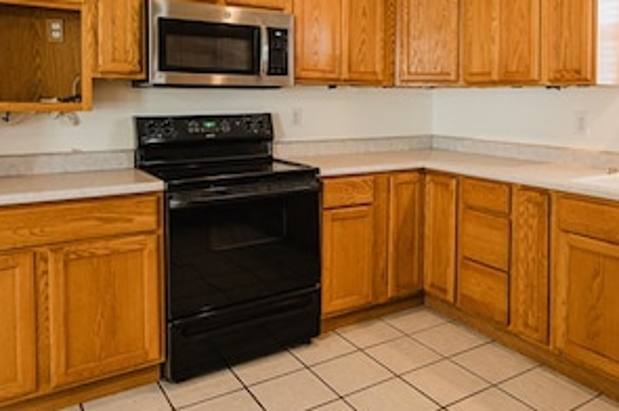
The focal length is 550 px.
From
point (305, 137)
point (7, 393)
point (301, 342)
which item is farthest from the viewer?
point (305, 137)

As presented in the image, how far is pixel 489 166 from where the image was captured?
3102 millimetres

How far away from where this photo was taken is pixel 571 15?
2.70 m

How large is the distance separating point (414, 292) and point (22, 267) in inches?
83.4

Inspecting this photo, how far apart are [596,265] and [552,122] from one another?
1127 mm

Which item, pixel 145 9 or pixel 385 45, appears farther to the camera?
pixel 385 45

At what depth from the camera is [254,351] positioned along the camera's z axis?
9.75ft

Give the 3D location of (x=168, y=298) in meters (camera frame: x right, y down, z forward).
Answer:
(-0.62, 0.40, 2.74)

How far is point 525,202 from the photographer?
2.74 metres

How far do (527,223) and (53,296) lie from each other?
7.14 ft

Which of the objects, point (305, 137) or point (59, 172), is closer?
point (59, 172)

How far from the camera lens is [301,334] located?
310 cm

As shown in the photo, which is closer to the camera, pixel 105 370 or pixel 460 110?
pixel 105 370

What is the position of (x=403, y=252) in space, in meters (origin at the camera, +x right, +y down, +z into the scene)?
(0.59, 0.26, 3.39)

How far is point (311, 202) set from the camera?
9.90 feet

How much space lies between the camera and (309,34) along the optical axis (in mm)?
3274

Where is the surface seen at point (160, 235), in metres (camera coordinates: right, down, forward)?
(-0.66, 0.11, 2.70)

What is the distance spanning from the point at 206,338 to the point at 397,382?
0.92m

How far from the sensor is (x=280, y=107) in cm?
356

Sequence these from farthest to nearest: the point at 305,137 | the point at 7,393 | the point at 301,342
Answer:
the point at 305,137
the point at 301,342
the point at 7,393

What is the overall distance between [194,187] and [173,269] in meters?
0.38

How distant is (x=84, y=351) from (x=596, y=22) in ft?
9.42

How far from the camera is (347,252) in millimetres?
3223
